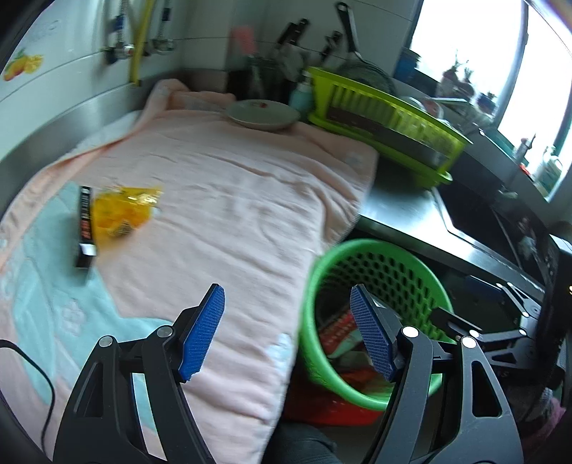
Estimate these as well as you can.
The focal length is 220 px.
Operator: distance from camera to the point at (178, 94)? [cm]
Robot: Approximately 47.3 centimetres
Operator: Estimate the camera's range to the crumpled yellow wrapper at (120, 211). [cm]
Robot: Approximately 18.8 centimetres
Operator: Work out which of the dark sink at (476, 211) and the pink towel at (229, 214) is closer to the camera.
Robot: The pink towel
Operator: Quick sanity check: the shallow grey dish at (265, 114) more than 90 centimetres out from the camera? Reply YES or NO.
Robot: NO
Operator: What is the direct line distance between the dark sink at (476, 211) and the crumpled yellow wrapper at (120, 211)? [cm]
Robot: Approximately 92.7 centimetres
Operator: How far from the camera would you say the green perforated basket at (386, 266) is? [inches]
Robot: Approximately 14.6 inches
